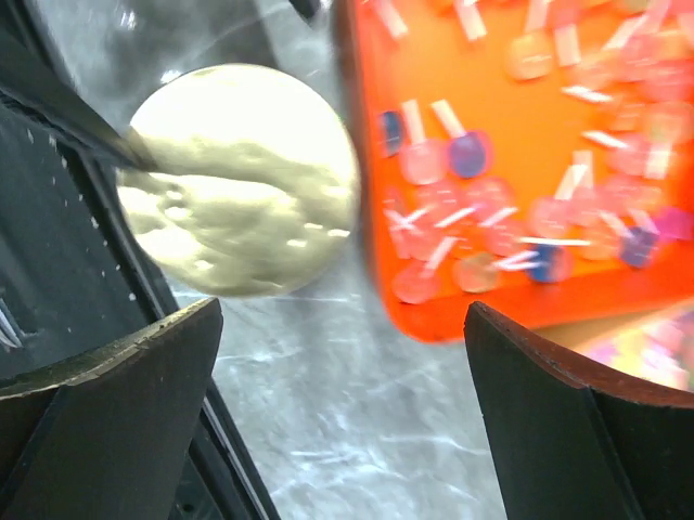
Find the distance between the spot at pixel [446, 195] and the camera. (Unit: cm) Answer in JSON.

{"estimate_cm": 22.2}

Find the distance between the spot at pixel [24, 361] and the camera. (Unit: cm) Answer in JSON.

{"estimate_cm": 21.9}

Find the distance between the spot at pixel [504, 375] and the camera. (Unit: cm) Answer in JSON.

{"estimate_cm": 10.7}

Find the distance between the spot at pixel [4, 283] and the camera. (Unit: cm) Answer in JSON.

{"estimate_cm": 21.0}

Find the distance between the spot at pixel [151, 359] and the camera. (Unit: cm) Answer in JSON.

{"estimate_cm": 10.0}

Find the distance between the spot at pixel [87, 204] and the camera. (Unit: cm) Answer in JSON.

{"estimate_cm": 20.8}

